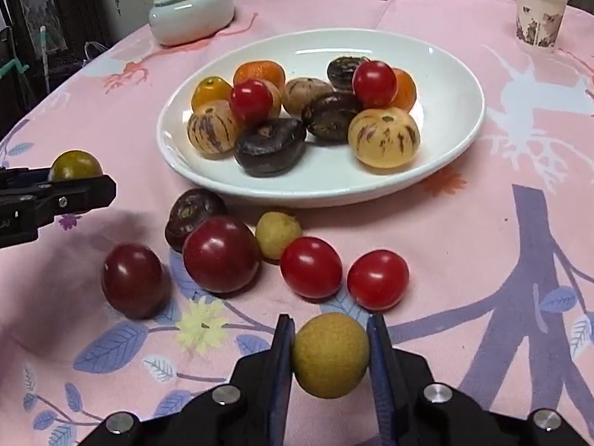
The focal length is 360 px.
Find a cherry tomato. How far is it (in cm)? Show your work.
Position in the image: (309, 265)
Endpoints: (290, 242), (333, 293)
Apparent size = √((333 − 290)² + (293 − 242)²) = 67 px
Physical size ≈ 3.3 cm
Distance = focal length × physical size ÷ apparent size = 360 × 3.3 ÷ 67 = 17.7 cm
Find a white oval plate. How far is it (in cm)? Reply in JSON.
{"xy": [448, 112], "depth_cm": 26.5}
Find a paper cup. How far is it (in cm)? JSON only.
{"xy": [539, 5], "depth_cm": 31.4}
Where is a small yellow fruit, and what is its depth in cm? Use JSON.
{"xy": [329, 350], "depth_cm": 10.3}
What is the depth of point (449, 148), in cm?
21.9
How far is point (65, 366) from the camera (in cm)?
16.4
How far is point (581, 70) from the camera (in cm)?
32.1
